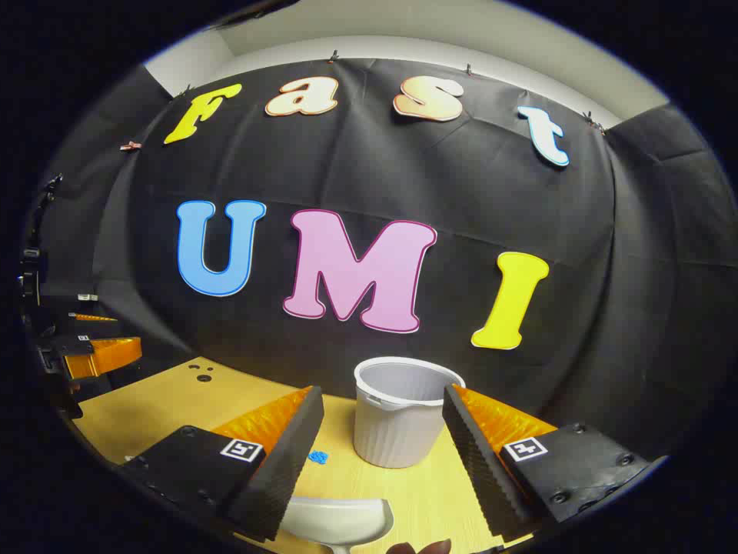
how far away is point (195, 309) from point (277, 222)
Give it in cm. 44.0 centimeters
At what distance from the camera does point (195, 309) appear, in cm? 65.9 centimeters
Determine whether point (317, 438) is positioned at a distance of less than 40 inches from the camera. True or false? true
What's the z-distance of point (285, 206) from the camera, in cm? 59.1 centimeters
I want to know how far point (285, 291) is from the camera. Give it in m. 0.626 meters
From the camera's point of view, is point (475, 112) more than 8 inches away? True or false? true
